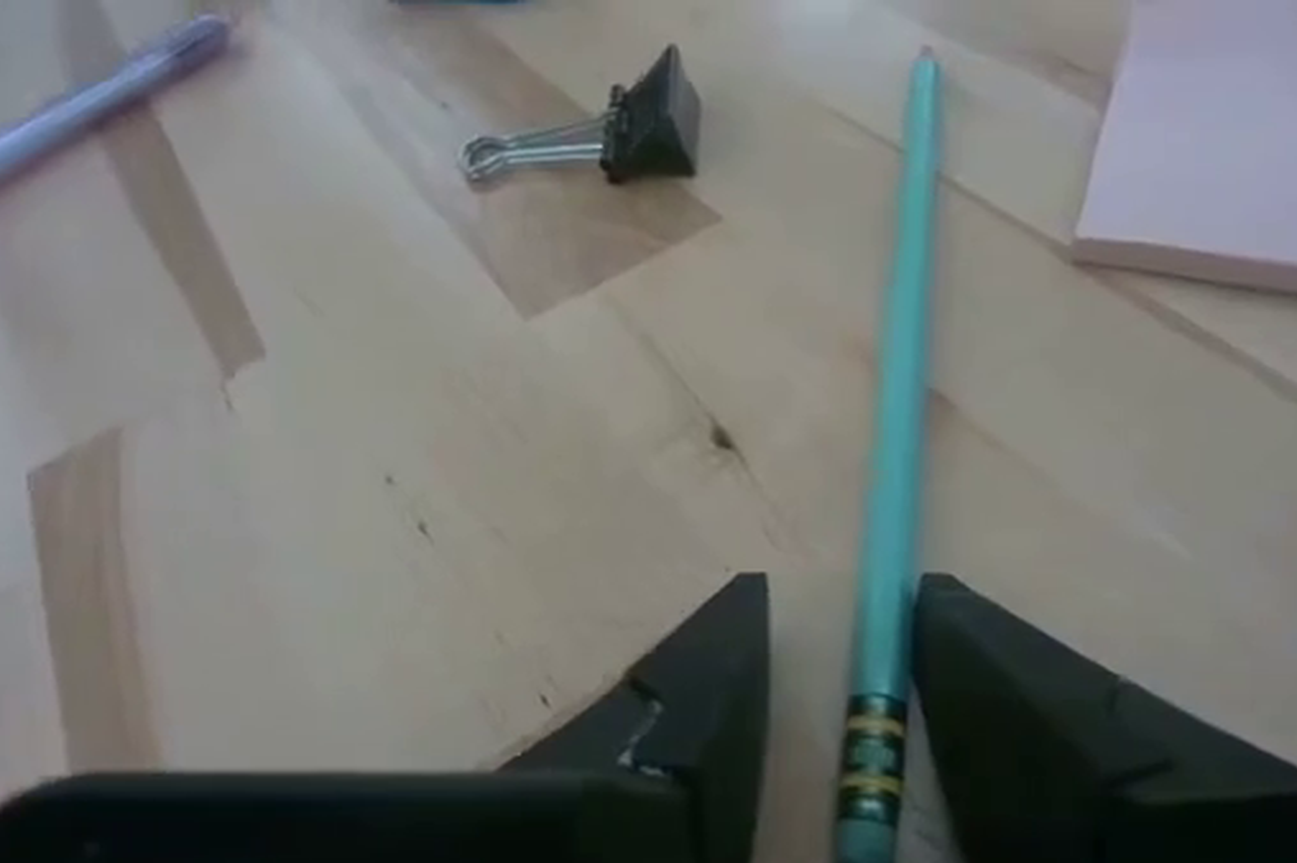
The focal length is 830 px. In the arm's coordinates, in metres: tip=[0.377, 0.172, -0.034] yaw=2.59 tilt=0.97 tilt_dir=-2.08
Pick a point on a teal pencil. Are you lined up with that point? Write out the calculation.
Teal pencil: at (894, 384)
Spot straight below the gripper: (848, 606)
Offset right in the image ~ 0.007 m
Offset up in the image ~ 0.023 m
Image right, in the arm's axes = (cos(yaw), sin(yaw)) = (cos(2.59), sin(2.59)) = (-0.852, 0.524)
Image up, in the arm's axes = (-sin(yaw), cos(yaw)) = (-0.524, -0.852)
Move = offset right * image right + offset up * image up = 0.007 * (-0.852, 0.524) + 0.023 * (-0.524, -0.852) = (-0.018, -0.016) m
New position = tip + move = (0.377, 0.172) + (-0.018, -0.016) = (0.359, 0.156) m
Length of the move = sqrt((-0.018)**2 + (-0.016)**2) = 0.024 m
Lined up (within 0.02 m)? 0.024 >= 0.02, so no
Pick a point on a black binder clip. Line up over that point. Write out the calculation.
Black binder clip: at (619, 128)
Spot straight below the gripper: (848, 606)
Offset right in the image ~ -0.036 m
Offset up in the image ~ 0.083 m
Image right, in the arm's axes = (cos(yaw), sin(yaw)) = (cos(2.59), sin(2.59)) = (-0.852, 0.524)
Image up, in the arm's axes = (-sin(yaw), cos(yaw)) = (-0.524, -0.852)
Move = offset right * image right + offset up * image up = -0.036 * (-0.852, 0.524) + 0.083 * (-0.524, -0.852) = (-0.013, -0.090) m
New position = tip + move = (0.377, 0.172) + (-0.013, -0.090) = (0.364, 0.082) m
Length of the move = sqrt((-0.013)**2 + (-0.090)**2) = 0.091 m
Lined up before moving (within 0.02 m)? 0.091 >= 0.02, so no
